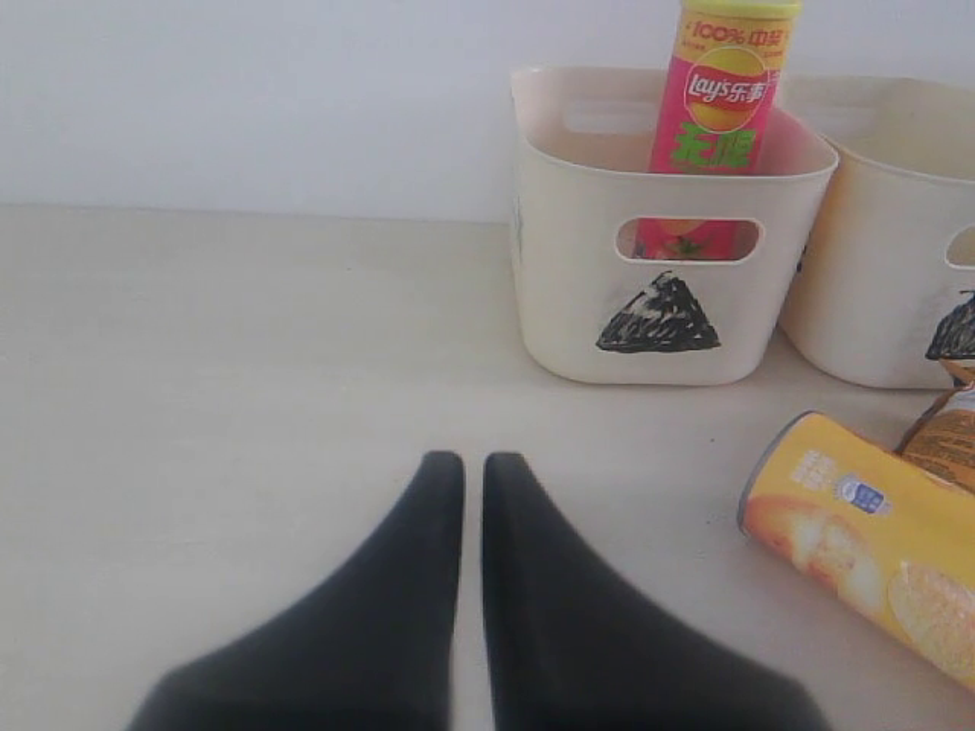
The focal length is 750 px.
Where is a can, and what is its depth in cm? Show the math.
Pixel: (881, 532)
Opposite edges: (847, 604), (935, 476)
Size in the image = √((935 − 847)² + (604 − 476)²) = 155 px
Actual size ≈ 6.3 cm
Depth = focal length × actual size ÷ size in the image = 750 × 6.3 ÷ 155 = 30.5 cm
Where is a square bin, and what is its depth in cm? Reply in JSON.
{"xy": [611, 316], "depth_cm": 42.4}
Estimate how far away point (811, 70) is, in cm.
59.8
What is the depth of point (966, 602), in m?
0.269
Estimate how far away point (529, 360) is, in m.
0.474
